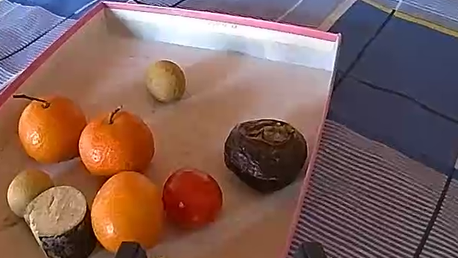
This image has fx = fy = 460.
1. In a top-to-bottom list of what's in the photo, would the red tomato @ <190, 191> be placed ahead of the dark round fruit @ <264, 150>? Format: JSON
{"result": "no"}
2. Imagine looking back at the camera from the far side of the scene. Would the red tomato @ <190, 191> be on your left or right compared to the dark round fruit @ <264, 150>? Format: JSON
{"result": "right"}
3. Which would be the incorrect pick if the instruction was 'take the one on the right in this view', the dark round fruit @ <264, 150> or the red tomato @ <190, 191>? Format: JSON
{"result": "the red tomato"}
